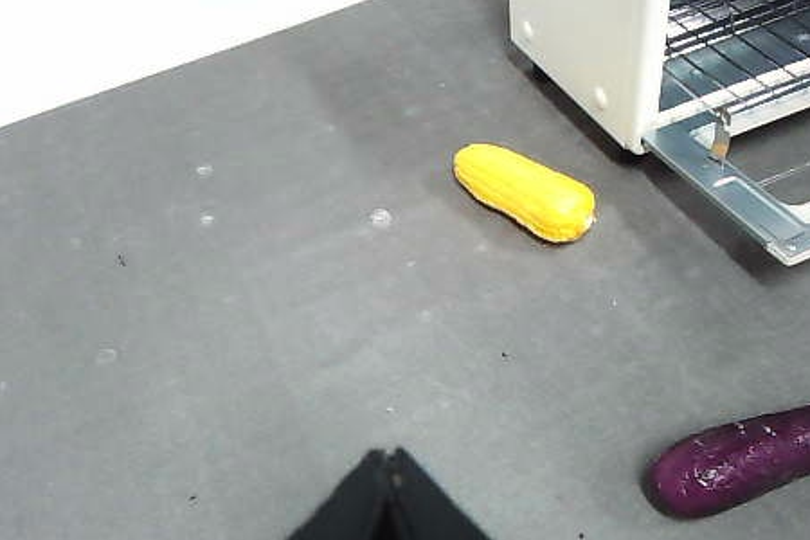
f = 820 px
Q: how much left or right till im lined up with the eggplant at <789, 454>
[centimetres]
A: 20.7 cm to the right.
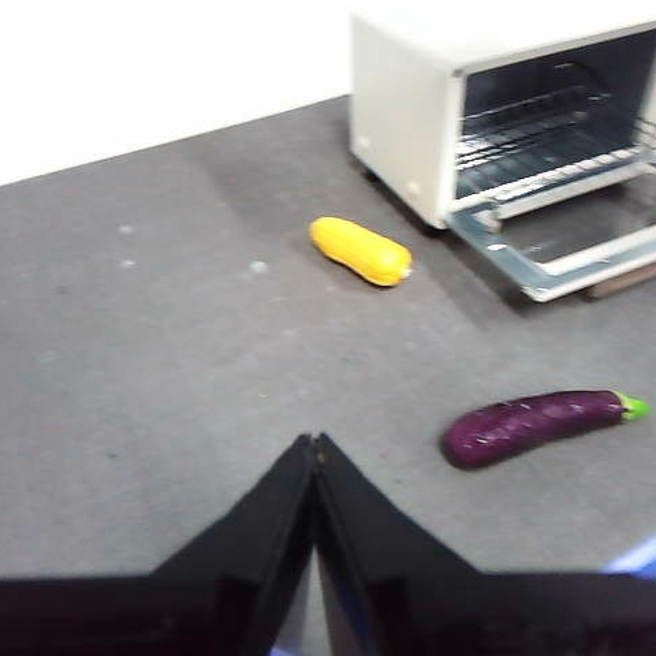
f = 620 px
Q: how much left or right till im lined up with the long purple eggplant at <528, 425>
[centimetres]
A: 16.0 cm to the right.
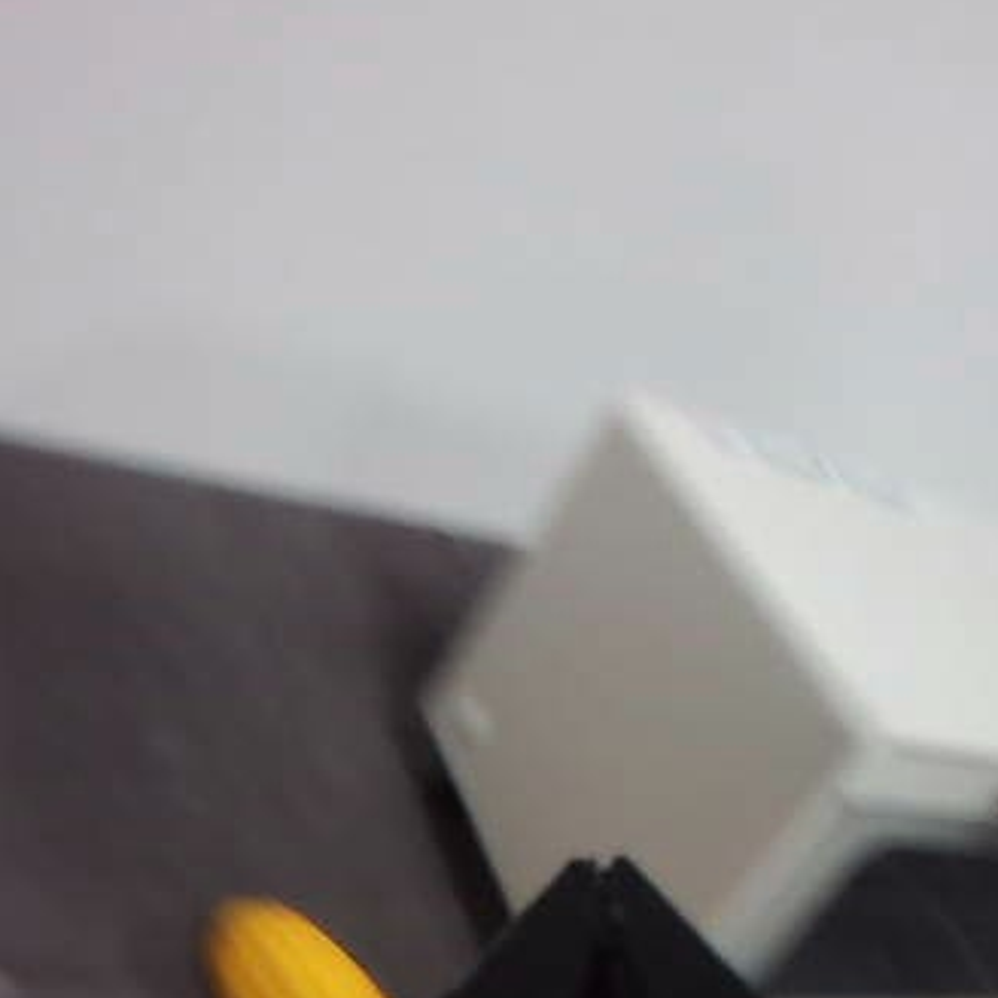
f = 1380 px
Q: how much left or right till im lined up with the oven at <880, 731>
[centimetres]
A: 8.4 cm to the right.
